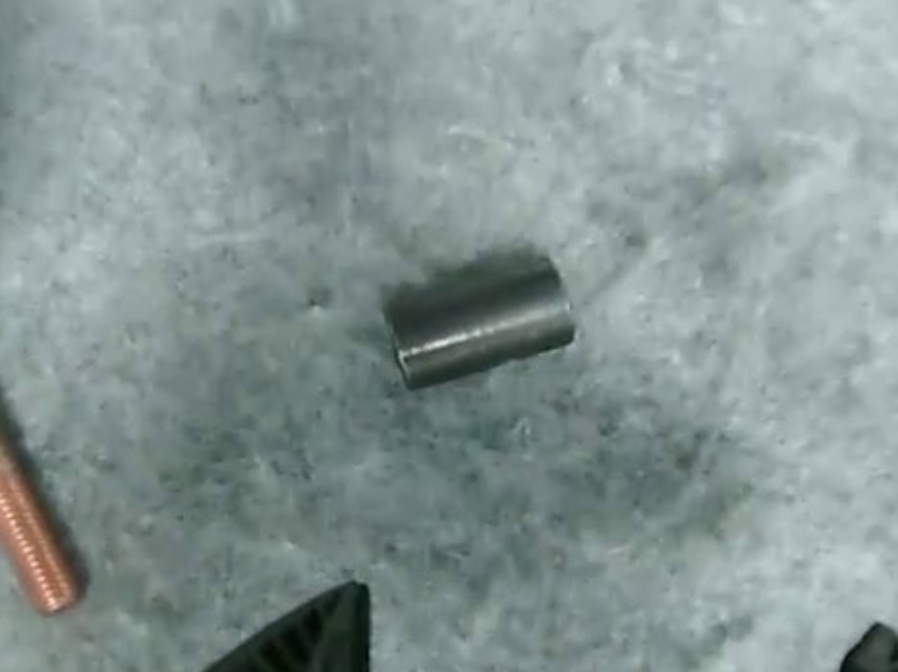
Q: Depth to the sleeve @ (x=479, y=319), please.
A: about 16.2 cm
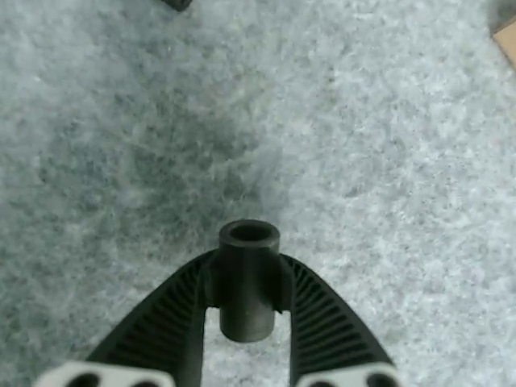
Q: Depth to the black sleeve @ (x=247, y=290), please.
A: about 10.8 cm
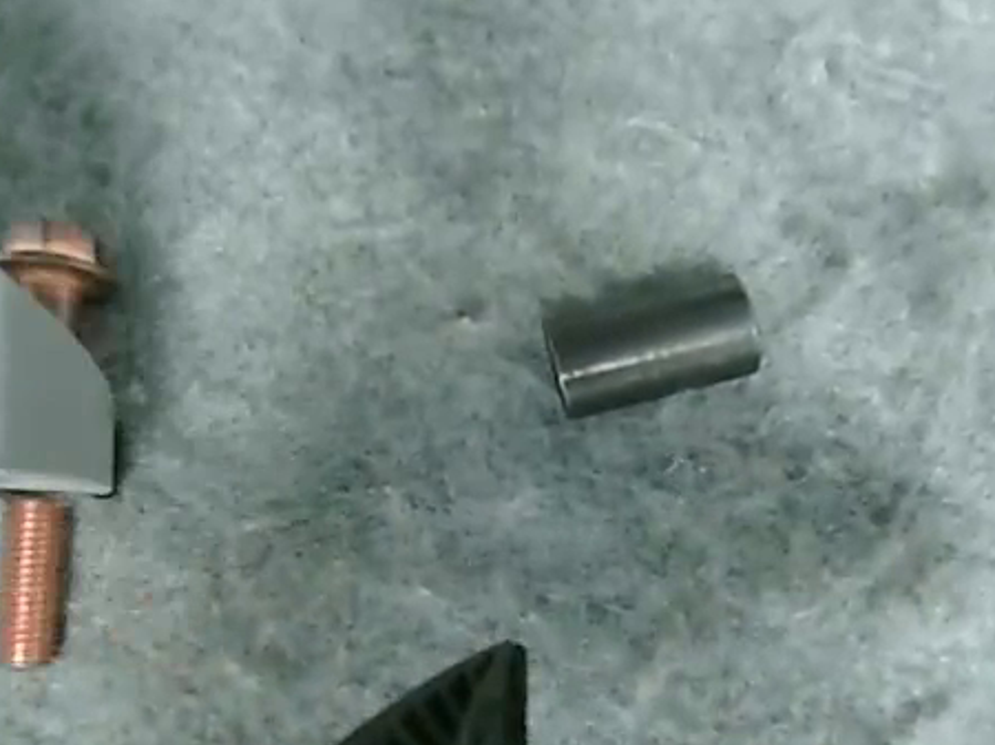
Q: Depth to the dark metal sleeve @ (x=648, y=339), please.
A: about 16.2 cm
